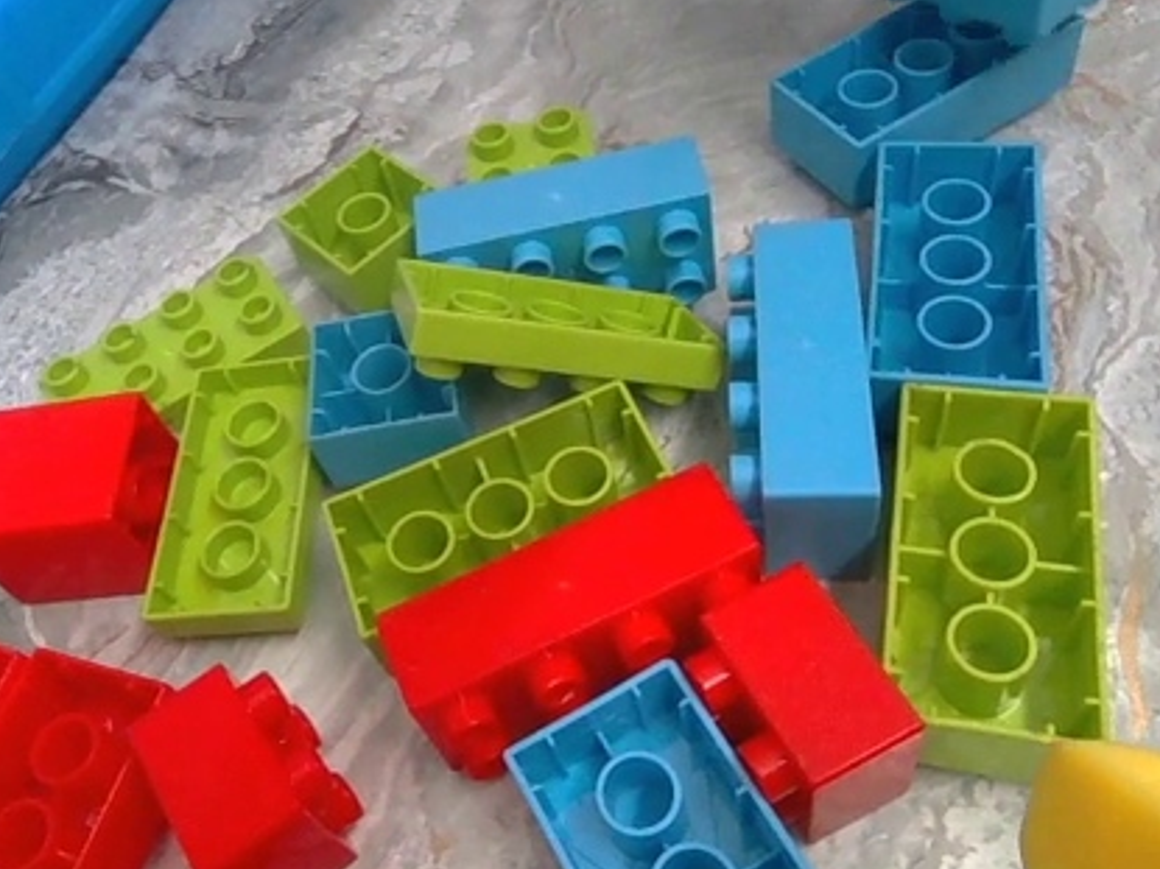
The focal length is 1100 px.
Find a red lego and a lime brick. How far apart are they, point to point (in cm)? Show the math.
Red lego: pixel (258, 811), depth ~ 17.2 cm
Lime brick: pixel (233, 560), depth ~ 23.1 cm
Difference in the image plane ~ 3.5 cm
Depth difference = 23.1 - 17.2 = 5.9 cm
Total distance = sqrt(difference in the image plane**2 + depth difference**2) = sqrt(3.5**2 + 5.9**2) = 6.9 cm
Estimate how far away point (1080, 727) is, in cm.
16.3
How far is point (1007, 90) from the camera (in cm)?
25.1
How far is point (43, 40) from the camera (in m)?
0.318
